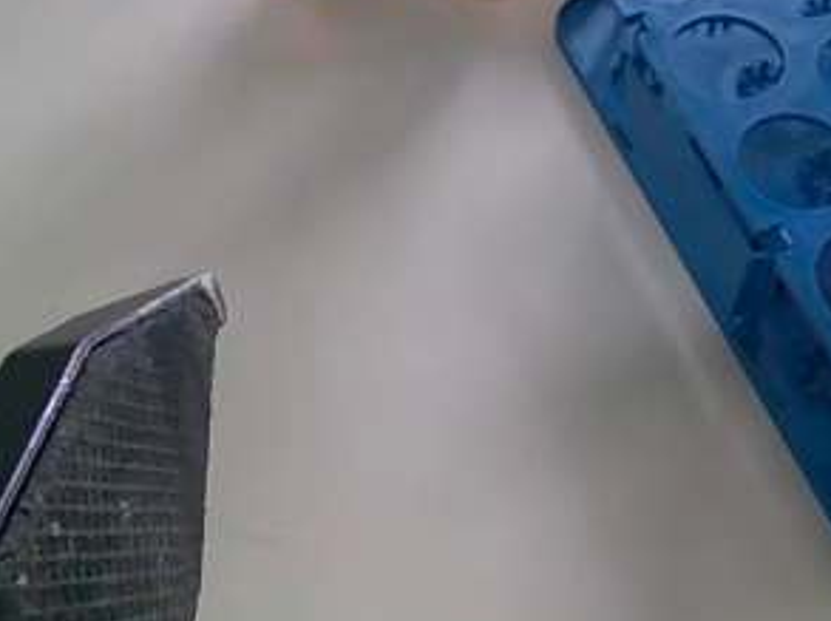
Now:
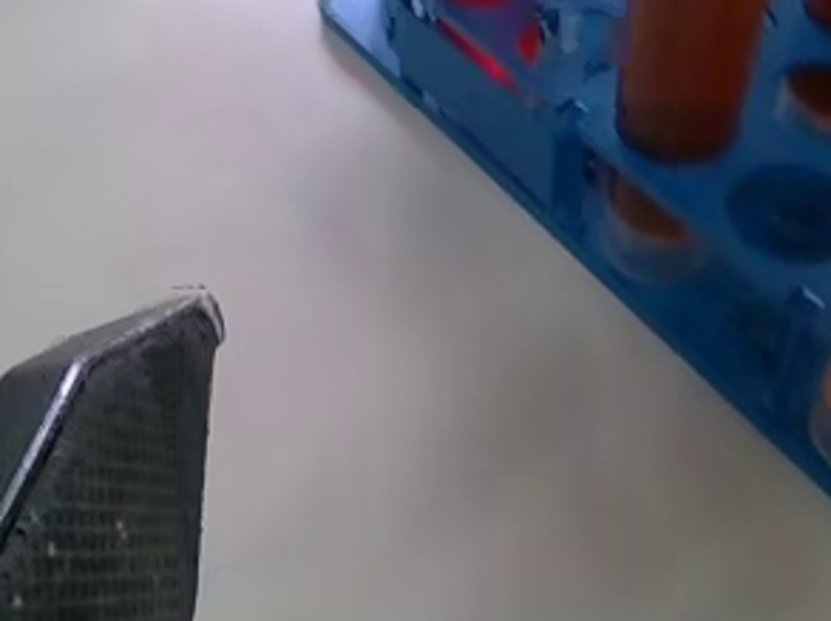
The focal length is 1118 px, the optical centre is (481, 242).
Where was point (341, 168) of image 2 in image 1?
[521, 200]
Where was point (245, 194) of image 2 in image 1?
[422, 198]
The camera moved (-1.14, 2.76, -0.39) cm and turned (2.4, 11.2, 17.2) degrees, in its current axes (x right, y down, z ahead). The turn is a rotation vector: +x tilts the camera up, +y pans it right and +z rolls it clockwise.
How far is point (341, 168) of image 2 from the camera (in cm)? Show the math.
Same point in image 1: (521, 200)
Lens distortion: small
Corrected for the turn = (521, 200) rotated by (-2.4, -11.2, -17.2) degrees = (297, 269)
Shift in y = 269 - 168 = 101 px
Pixels from centre = 269 - 242 = 27 px
Depth = (focal length × move down - pixels from centre × move ahead) / shift = (1118 × 2.76 - 27 × (-0.39)) / 101 = (3085.68 - (-10.53)) / 101 = 3096.21 / 101 = 30.7 cm
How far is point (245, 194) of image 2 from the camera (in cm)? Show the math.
Same point in image 1: (422, 198)
Lens distortion: small
Corrected for the turn = (422, 198) rotated by (-2.4, -11.2, -17.2) degrees = (197, 297)
Shift in y = 297 - 194 = 103 px
Pixels from centre = 297 - 242 = 55 px
Depth = (focal length × move down - pixels from centre × move ahead) / shift = (1118 × 2.76 - 55 × (-0.39)) / 103 = (3085.68 - (-21.45)) / 103 = 3107.13 / 103 = 30.2 cm
